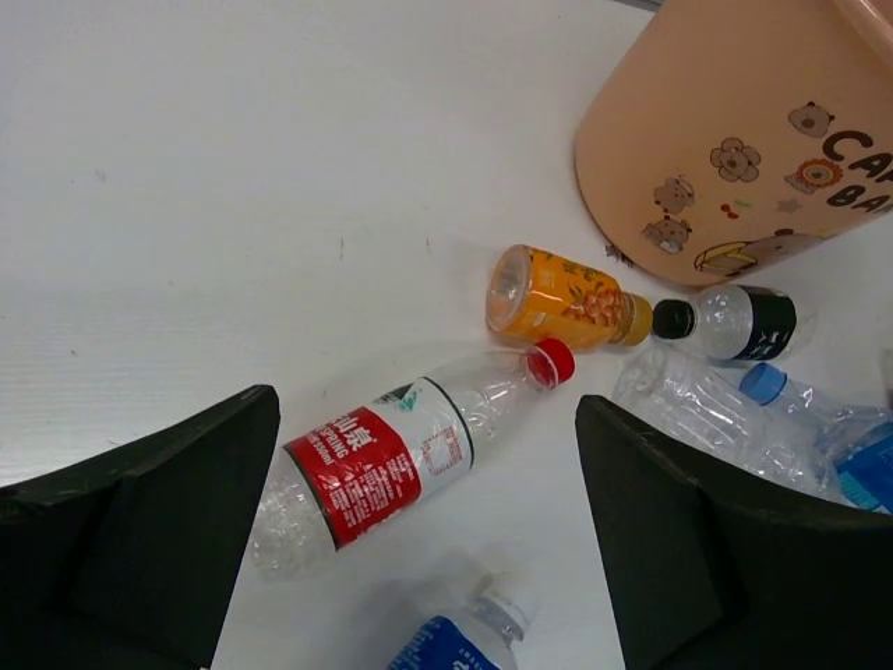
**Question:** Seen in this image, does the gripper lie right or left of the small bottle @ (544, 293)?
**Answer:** left

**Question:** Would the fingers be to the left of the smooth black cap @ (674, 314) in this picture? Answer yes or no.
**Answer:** yes

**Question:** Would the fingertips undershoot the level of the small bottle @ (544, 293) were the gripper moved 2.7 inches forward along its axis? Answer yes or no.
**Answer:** yes

